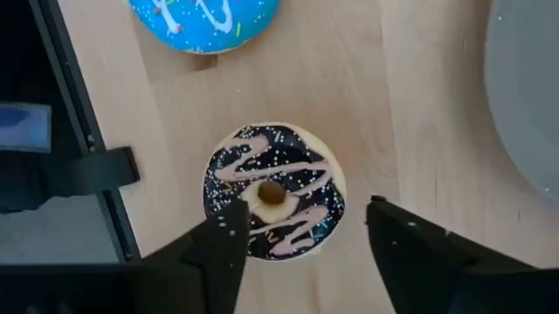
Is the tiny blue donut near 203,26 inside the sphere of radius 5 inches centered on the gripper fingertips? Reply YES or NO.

YES

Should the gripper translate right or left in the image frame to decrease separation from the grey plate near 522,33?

Right

